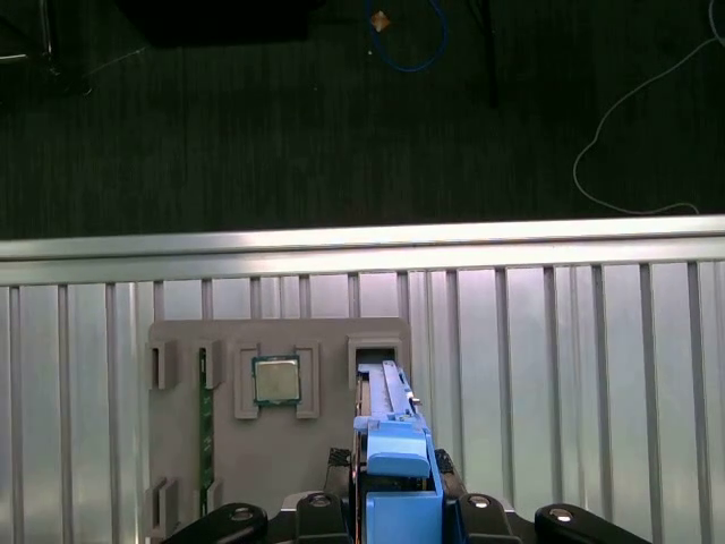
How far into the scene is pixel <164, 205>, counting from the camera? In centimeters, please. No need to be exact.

118 cm

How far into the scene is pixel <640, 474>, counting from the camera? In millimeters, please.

360 mm

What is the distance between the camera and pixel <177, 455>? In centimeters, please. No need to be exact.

35 cm

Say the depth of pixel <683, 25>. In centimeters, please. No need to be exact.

123 cm

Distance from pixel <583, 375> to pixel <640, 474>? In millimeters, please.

92 mm

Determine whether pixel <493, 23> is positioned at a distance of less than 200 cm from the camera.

yes

